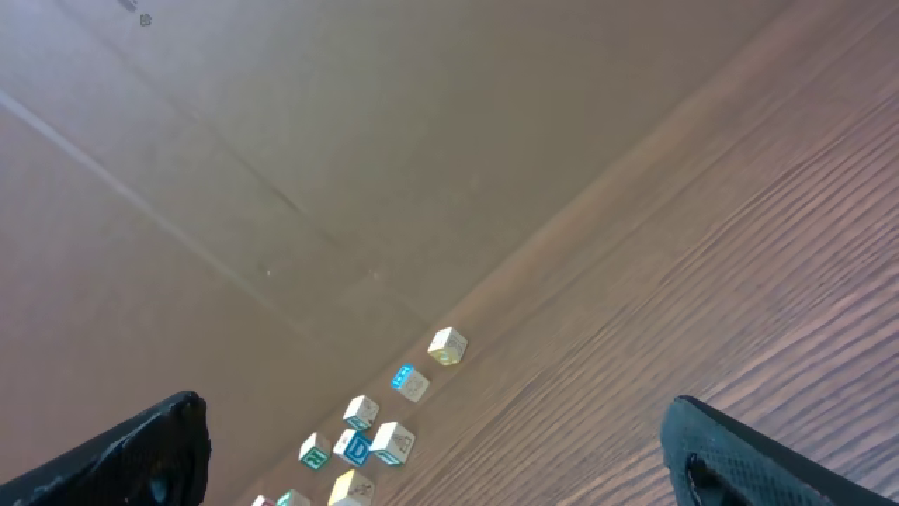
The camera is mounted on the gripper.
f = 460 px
1. Camera distance of the pale cube @ (447, 346)? Use cm. No need to be exact. Don't use digits.
fifty-three centimetres
2. How much farther forward along the gripper's pointing direction is the picture cube @ (395, 440) than the fingertips? Use cm. No need to be exact. Don't use digits.
twenty-eight centimetres
3. Lateral shift needed to align the end effector with the picture cube @ (395, 440)? Use cm. No need to be exact. Don't use digits.
five centimetres left
